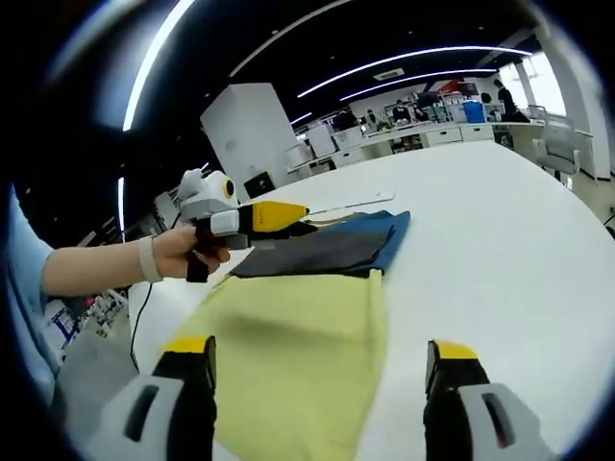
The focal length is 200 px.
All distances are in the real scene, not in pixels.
Query: If I drew a straight line from the spot at (347, 157) to the spot at (379, 297), how long would it be?
Result: around 227.2 cm
Query: Is the spot at (379, 297) set back farther from the camera than the spot at (447, 364)? (Y/N)
Result: Y
Query: Calculate the distance from the spot at (242, 100) to the spot at (447, 364).
Result: around 340.3 cm
